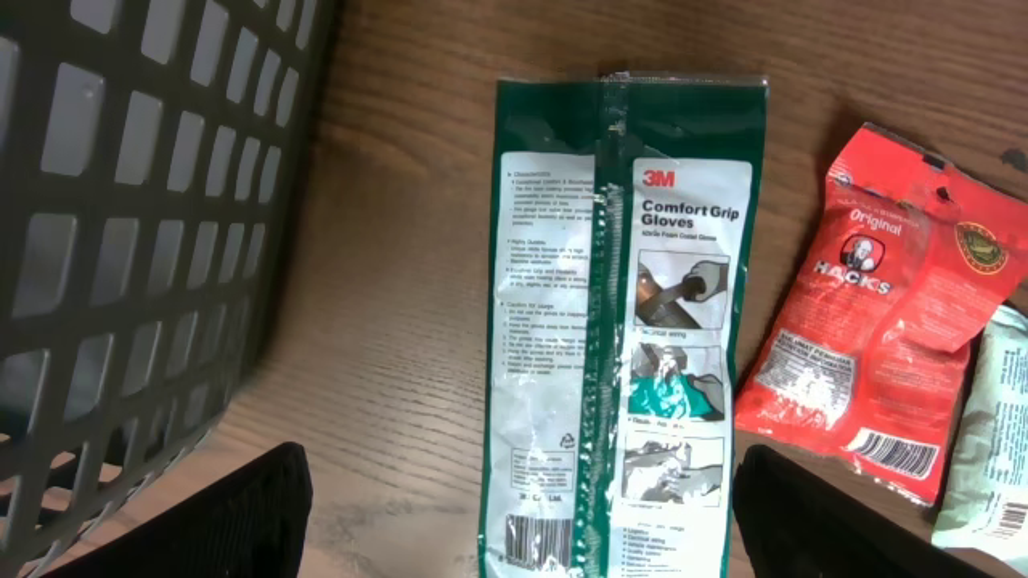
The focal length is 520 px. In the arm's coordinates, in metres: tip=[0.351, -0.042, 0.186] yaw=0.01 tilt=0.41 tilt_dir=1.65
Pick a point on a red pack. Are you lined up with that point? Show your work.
Red pack: pixel (916, 265)
Going straight down, the gripper lands at: (525, 337)
Error right in the image: about 0.182 m
Error up in the image: about 0.041 m
Image right, in the arm's axes = (cos(yaw), sin(yaw)) = (cos(0.01), sin(0.01)) = (1.000, 0.010)
Image up, in the arm's axes = (-sin(yaw), cos(yaw)) = (-0.010, 1.000)
Move = error right * image right + error up * image up = 0.182 * (1.000, 0.010) + 0.041 * (-0.010, 1.000) = (0.182, 0.043) m
Goal = tip + move = (0.351, -0.042) + (0.182, 0.043) = (0.533, 0.001) m
Length of the move = sqrt(0.182^2 + 0.043^2) = 0.187 m
Lined up (within 0.02 m)? 0.187 >= 0.02, so no
